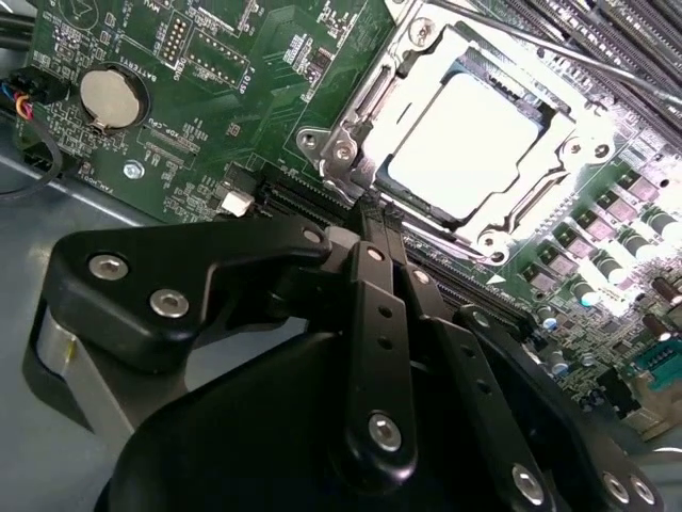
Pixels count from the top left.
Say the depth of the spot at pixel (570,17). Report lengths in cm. Around 13.2 cm.
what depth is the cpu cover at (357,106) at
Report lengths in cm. The cpu cover at (357,106) sits about 14.5 cm away.
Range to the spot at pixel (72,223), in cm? It's about 15.7 cm away.
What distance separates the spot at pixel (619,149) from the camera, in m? 0.157 m, roughly.
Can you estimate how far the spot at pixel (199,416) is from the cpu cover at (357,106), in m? It's about 0.116 m.
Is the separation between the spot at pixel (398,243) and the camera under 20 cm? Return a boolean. true
